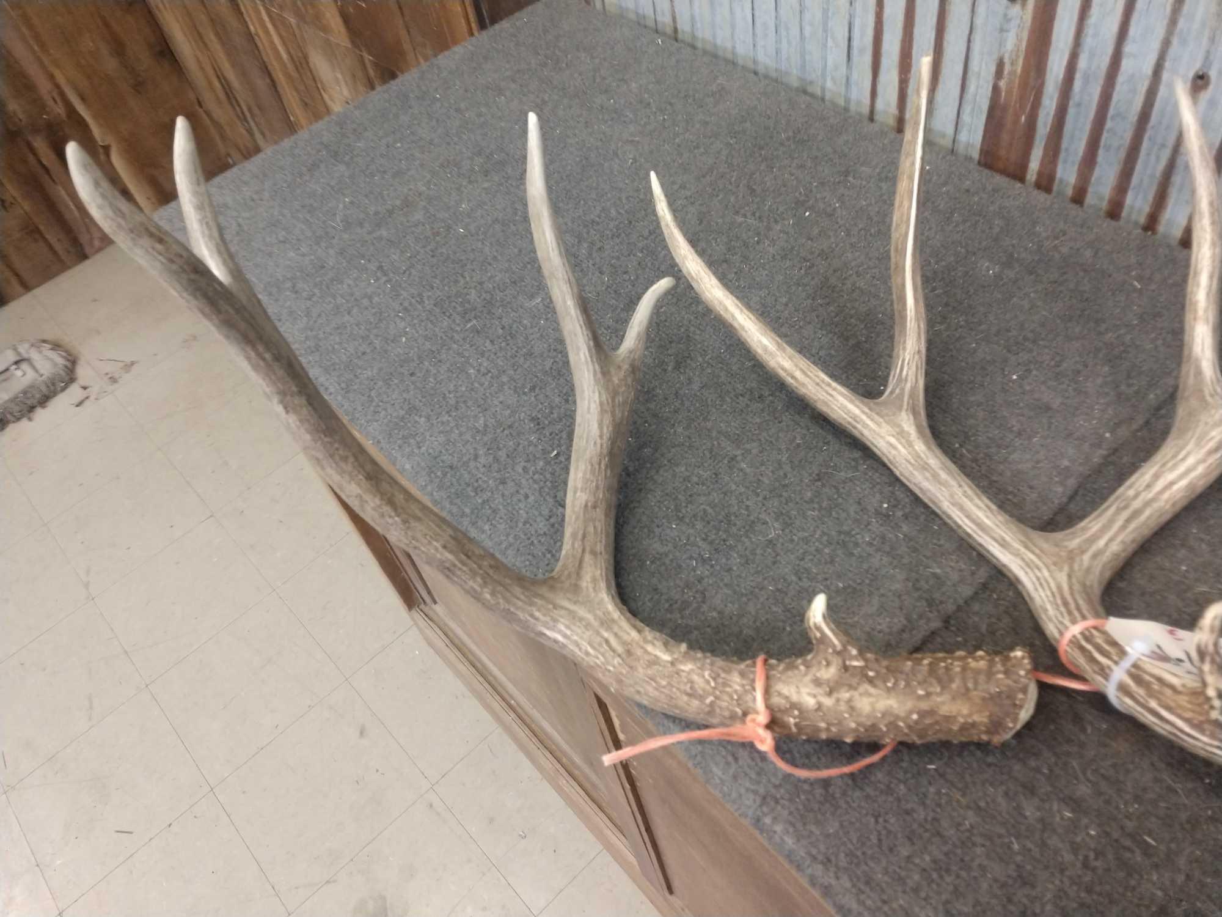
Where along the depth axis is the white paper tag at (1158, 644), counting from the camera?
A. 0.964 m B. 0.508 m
B
